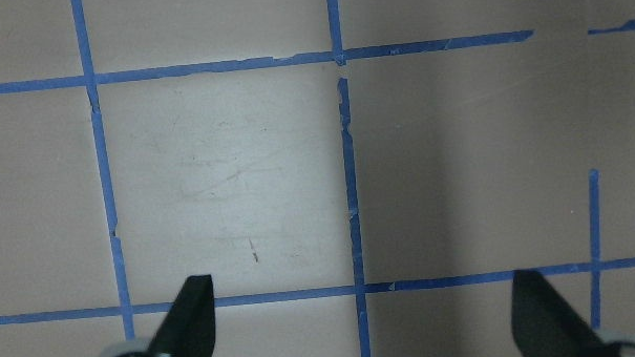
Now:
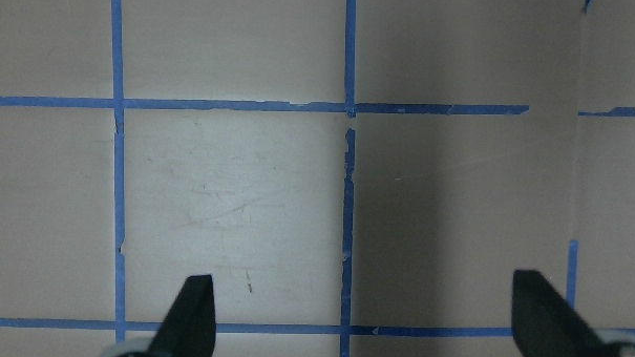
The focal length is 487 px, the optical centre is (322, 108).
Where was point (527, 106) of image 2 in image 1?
[531, 31]
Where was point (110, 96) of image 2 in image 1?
[80, 73]
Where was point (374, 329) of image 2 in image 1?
[390, 285]
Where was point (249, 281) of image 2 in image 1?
[254, 251]
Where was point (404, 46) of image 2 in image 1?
out of view
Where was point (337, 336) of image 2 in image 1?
[352, 296]
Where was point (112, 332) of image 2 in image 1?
[119, 317]
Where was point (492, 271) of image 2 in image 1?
[509, 212]
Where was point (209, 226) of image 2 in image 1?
[204, 198]
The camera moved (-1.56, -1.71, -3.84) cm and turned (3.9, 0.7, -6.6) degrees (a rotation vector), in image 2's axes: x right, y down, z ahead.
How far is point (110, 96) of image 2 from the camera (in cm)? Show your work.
Match in image 1: (80, 73)
Lens distortion: small
Without the rotation = (80, 73) rotated by (-3.9, -0.7, 6.6) degrees = (77, 78)
Shift in x = 77 - 110 = -33 px
Pixels from centre = 77 - 322 = -245 px
Depth = (focal length * move right - pixels from centre * move ahead) / shift = (487 * (-1.56) - (-245) * (-3.84)) / (-33) = (-759.72 - 940.8) / (-33) = -1700.52 / (-33) = 51.5 cm
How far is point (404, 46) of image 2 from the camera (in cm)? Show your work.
Match in image 1: out of view, so can't triangulate
Depth by eye ≈ 50.3 cm
